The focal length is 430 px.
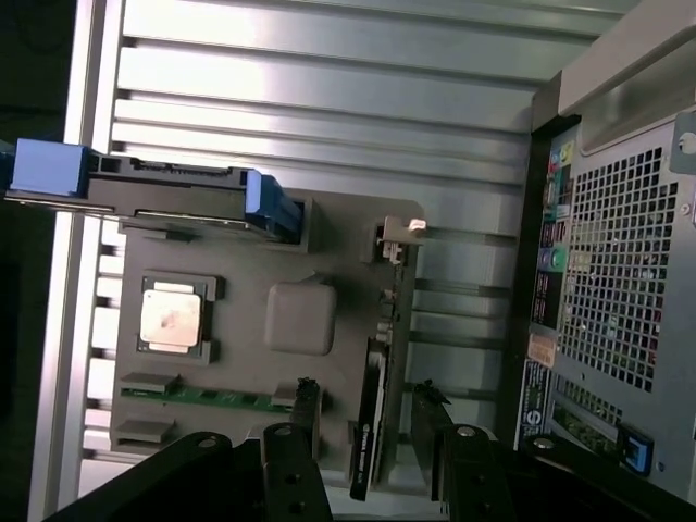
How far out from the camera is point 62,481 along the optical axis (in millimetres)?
330

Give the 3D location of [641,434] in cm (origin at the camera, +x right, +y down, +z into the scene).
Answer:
(12.9, 7.4, 18.6)

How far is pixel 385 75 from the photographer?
1.062 ft

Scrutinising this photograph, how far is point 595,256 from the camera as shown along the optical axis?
0.240 m

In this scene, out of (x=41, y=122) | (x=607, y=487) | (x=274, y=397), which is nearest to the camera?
(x=607, y=487)

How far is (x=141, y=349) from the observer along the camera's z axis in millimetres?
308

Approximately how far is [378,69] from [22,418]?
135.8 centimetres

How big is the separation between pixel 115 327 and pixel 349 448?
0.659ft

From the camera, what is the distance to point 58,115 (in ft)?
3.682

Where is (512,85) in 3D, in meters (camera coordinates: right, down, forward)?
(0.126, -0.137, 0.322)

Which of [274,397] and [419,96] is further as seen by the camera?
[419,96]

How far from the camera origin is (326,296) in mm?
181

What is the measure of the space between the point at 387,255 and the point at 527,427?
0.172 m

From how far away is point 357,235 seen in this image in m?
0.319

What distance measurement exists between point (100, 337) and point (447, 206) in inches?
11.21

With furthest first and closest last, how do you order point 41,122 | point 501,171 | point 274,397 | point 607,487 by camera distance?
point 41,122 → point 501,171 → point 274,397 → point 607,487

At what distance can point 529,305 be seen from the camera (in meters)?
0.309

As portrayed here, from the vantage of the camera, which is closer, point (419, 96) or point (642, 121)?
point (642, 121)

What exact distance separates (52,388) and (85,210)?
0.737ft

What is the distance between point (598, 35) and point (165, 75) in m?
0.331

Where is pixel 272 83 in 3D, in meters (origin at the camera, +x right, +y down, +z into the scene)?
(-0.057, -0.139, 0.324)

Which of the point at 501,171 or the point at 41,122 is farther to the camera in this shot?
the point at 41,122

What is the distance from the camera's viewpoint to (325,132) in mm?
325
